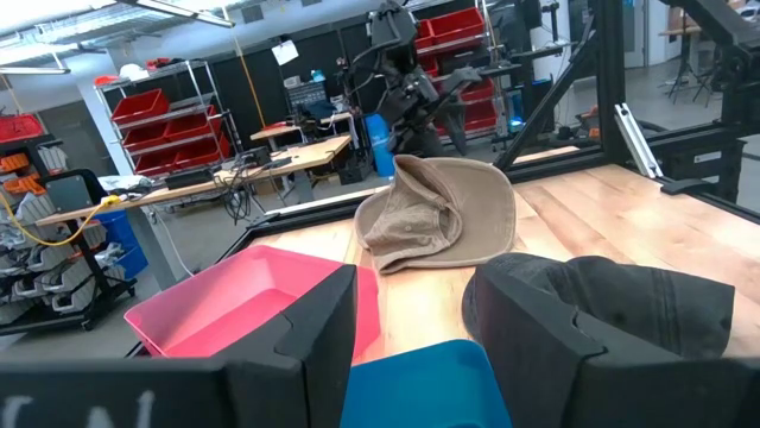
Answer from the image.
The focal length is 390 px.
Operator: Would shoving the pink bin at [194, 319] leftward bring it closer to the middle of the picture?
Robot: no
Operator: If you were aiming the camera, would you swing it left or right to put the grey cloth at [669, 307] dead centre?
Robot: right
